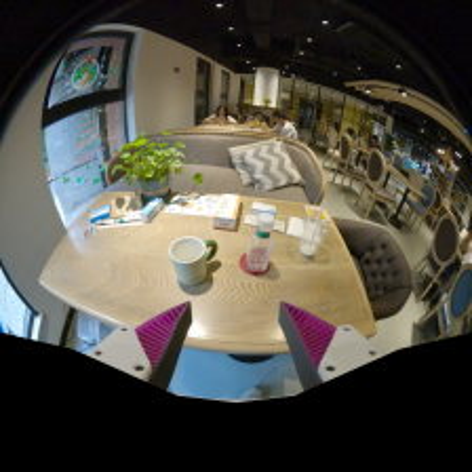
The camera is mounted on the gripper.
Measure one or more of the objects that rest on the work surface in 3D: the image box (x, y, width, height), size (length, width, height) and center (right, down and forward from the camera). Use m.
- white mug: [169, 236, 48, 51], [0.154, 0.098, 0.096], [-0.094, 0.055, 0.464] m

